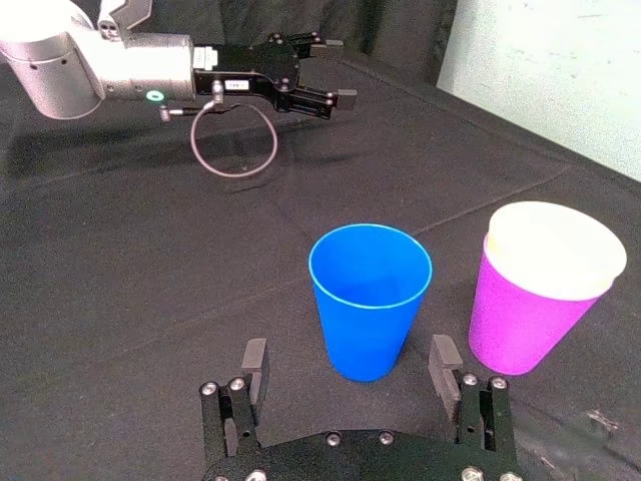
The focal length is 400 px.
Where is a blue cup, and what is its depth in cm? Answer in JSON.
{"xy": [371, 271], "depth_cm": 24.5}
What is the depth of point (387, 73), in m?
0.679
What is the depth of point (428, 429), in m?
0.219
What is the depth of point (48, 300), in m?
0.294
